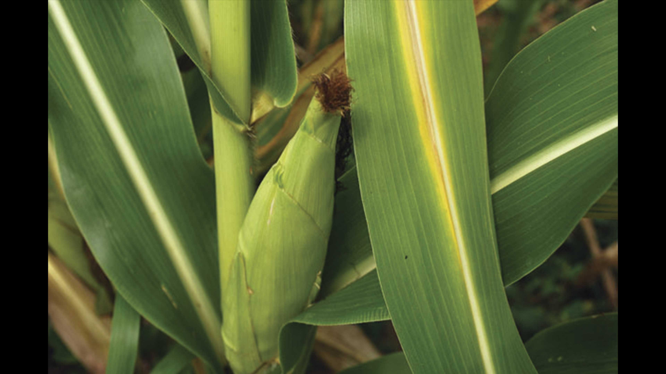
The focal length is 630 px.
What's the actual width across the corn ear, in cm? 6.4 centimetres
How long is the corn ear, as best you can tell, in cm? 20.5 centimetres
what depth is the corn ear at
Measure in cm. 45.7 centimetres
